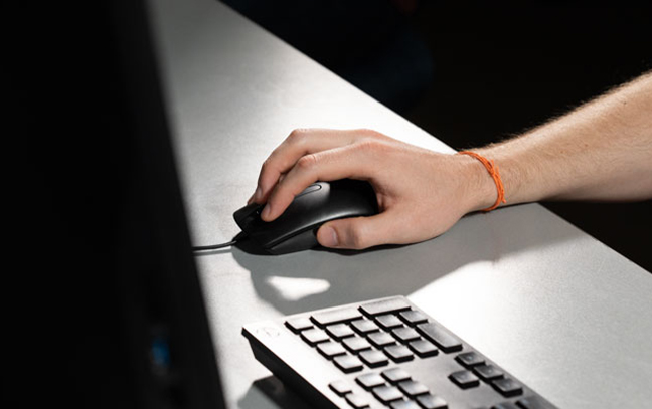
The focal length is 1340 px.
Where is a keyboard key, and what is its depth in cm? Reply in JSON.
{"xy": [384, 307], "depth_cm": 91.7}
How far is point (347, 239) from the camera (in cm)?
103.8
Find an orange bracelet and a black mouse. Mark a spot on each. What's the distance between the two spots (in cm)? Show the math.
Orange bracelet: at (493, 176), depth ~ 113.5 cm
Black mouse: at (307, 215), depth ~ 104.0 cm
Difference across the image ~ 15.9 cm
Depth difference = 113.5 - 104.0 = 9.5 cm
Straight-line distance = sqrt(difference across the image**2 + depth difference**2) = sqrt(15.9**2 + 9.5**2) = 18.5 cm
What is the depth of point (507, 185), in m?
1.143
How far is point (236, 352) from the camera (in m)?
0.911
